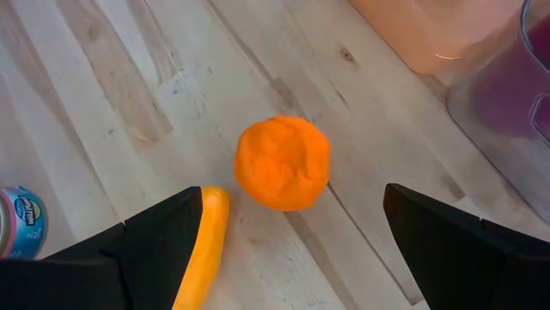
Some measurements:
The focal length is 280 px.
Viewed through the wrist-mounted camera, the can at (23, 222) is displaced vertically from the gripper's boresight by 87 mm down.
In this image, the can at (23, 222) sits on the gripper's left.
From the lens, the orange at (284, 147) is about 193 mm away.
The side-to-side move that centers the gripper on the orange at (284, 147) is 3 mm left.
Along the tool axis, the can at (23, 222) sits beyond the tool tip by 109 mm.
